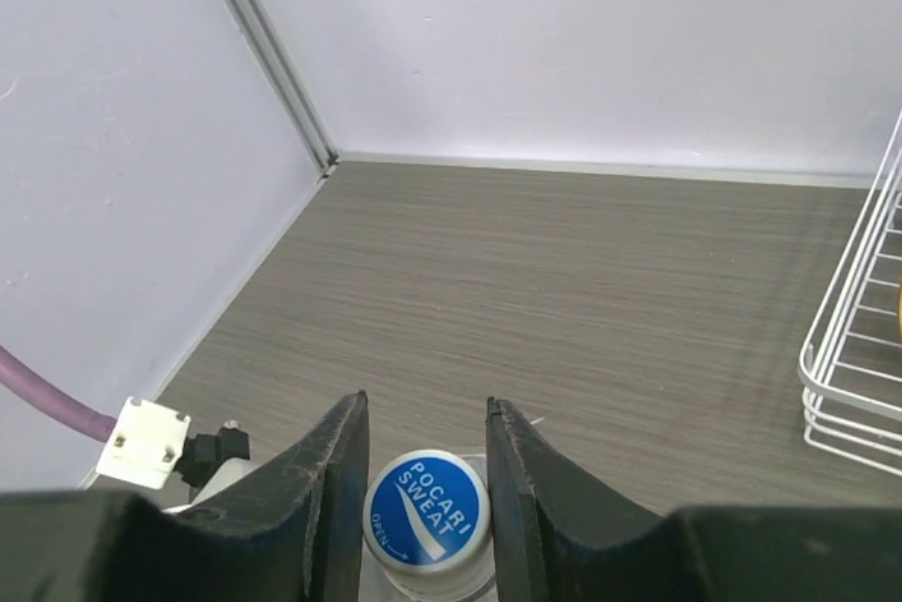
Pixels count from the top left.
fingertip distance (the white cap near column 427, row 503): 2.6 centimeters
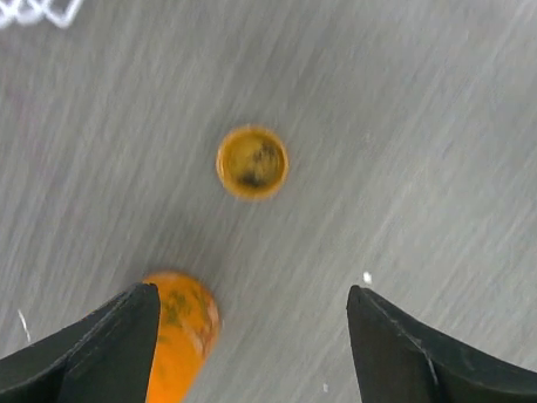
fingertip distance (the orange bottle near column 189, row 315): 11.2 centimeters
